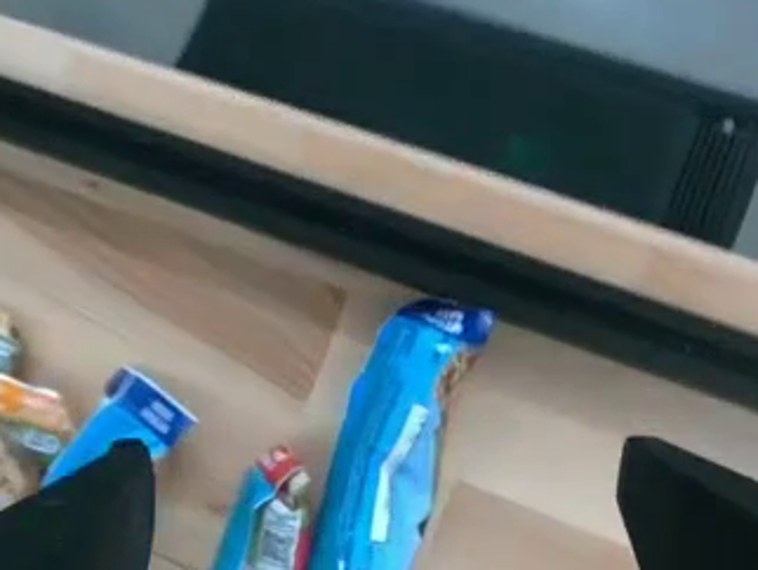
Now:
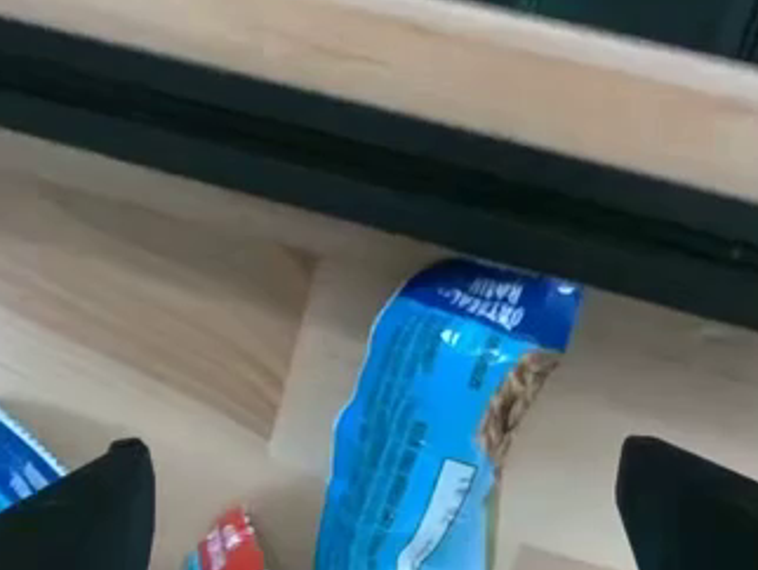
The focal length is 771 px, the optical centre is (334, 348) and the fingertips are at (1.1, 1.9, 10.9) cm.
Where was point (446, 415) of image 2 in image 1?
[415, 379]
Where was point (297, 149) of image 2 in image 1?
[344, 227]
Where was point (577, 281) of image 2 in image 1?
[494, 310]
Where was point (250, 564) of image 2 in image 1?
[291, 463]
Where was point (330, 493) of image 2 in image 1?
[345, 423]
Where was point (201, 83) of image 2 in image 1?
[288, 184]
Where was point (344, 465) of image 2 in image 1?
[355, 408]
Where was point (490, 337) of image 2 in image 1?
[443, 338]
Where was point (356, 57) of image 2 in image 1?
[381, 180]
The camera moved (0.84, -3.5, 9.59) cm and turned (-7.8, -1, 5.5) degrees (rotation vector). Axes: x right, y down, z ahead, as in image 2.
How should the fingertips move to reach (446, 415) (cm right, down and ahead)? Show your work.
Match in image 1: (415, 379)
Lens distortion: small
Without the rotation = (415, 379) rotated by (7.8, 1, -5.5) degrees = (427, 265)
Parallax in y = 265 - 415 = -150 px
Pixels from centre = 265 - 348 = -83 px
Depth = (focal length * move down - pixels from centre * move ahead) / parallax = (771 * (-3.5) - (-83) * 9.59) / (-150) = (-2698.5 - (-795.97)) / (-150) = -1902.53 / (-150) = 12.7 cm
Right of the camera = (x - centre x) * depth / focal length = (446 - 334) * 12.7 / 771 = 1.8 cm
Down from the camera = (y - centre y) * depth / focal length = (415 - 348) * 12.7 / 771 = 1.1 cm
From the fingertips = (right, down, depth) - fingertips = (1.8, 1.1, 12.7) - (1.1, 1.9, 10.9) = (0.7, -0.8, 1.8) cm
Between the fingers? no
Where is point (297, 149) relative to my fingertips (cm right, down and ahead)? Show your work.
Match in image 1: (344, 227)
Lens distortion: small
Without the rotation = (344, 227) rotated by (7.8, 1, -5.5) degrees = (341, 115)
Parallax in x = 341 - 297 = 44 px
Pixels from centre = 341 - 334 = 7 px
Depth = (focal length * move right - pixels from centre * move ahead) / parallax = (771 * 0.84 - 7 * 9.59) / 44 = (647.64 - 67.13) / 44 = 580.51 / 44 = 13.2 cm
Right of the camera = (x - centre x) * depth / focal length = (297 - 334) * 13.2 / 771 = -0.6 cm
Down from the camera = (y - centre y) * depth / focal length = (149 - 348) * 13.2 / 771 = -3.4 cm
From the fingertips = (right, down, depth) - fingertips = (-0.6, -3.4, 13.2) - (1.1, 1.9, 10.9) = (-1.7, -5.3, 2.3) cm
Between the fingers? no
